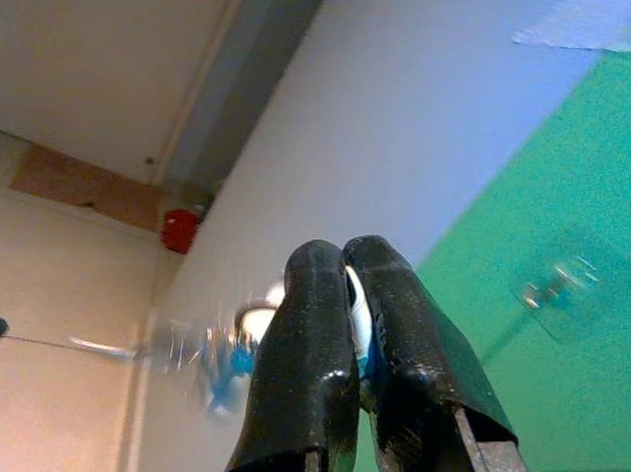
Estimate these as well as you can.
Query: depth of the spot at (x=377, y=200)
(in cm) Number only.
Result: 45.9
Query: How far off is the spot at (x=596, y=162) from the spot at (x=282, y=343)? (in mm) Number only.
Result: 262
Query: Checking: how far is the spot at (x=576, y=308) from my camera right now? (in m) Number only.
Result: 0.232
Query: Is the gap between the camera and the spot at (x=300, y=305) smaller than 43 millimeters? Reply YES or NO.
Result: NO
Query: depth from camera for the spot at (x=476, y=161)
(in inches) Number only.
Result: 13.3
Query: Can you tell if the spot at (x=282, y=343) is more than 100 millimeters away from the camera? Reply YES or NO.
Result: NO
